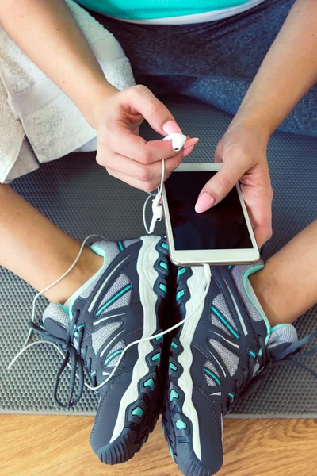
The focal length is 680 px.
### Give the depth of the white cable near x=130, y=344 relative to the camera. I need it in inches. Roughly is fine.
around 28 inches

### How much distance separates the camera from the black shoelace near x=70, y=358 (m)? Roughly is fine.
around 0.80 metres

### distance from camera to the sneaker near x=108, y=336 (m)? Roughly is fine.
around 0.75 metres

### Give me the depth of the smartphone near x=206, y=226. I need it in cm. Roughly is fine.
around 72 centimetres

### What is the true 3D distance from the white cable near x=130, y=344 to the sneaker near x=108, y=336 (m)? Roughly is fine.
around 0.04 metres

